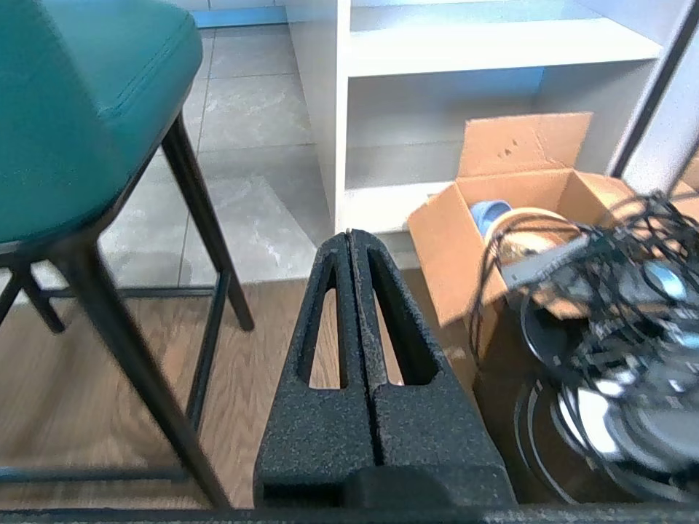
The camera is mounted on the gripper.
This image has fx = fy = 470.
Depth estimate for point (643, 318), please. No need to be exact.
0.56 meters
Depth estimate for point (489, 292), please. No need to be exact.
0.73 meters
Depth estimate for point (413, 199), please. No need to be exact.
1.08 meters
